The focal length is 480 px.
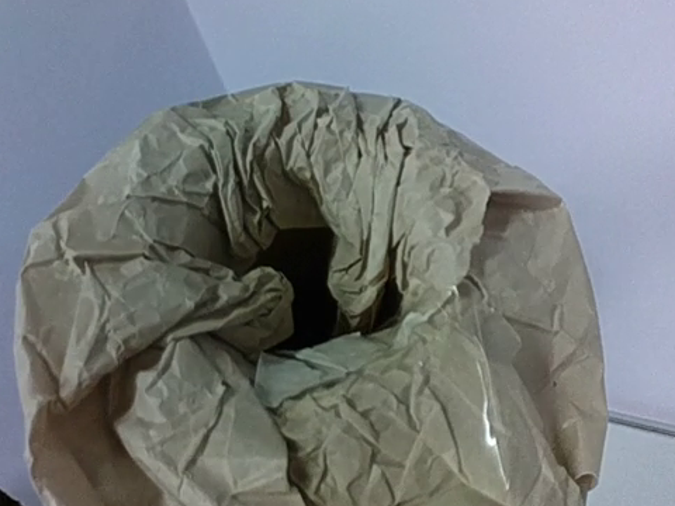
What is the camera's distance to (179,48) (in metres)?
0.838

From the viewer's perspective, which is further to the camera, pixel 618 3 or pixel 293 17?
pixel 293 17

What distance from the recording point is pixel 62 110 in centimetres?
70.6

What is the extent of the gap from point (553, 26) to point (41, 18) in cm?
78.3

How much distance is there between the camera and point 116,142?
2.561 ft

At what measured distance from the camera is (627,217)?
49.2 centimetres

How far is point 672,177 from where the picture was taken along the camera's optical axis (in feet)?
1.401

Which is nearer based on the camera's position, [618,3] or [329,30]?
[618,3]

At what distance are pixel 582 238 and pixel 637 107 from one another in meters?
0.188

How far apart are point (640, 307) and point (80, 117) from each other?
906mm

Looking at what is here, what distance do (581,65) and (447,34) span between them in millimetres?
167

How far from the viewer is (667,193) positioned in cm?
44.1

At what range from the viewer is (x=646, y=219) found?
0.476 meters

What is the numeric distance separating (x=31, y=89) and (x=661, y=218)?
0.929 metres

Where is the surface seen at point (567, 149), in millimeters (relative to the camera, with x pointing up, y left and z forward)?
(117, -265, 506)

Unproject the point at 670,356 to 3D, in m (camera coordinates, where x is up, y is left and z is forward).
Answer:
(-0.141, -0.449, 0.538)

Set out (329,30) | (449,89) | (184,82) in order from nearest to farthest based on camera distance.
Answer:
(449,89), (329,30), (184,82)

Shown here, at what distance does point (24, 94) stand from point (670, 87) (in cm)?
89.8

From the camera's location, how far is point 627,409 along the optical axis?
0.636 metres

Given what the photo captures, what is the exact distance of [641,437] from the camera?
22.83 inches

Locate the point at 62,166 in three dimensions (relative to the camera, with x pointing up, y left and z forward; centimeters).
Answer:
(14.5, 46.4, 71.7)

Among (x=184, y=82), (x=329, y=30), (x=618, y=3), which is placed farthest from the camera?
(x=184, y=82)

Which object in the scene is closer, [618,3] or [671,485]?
[618,3]
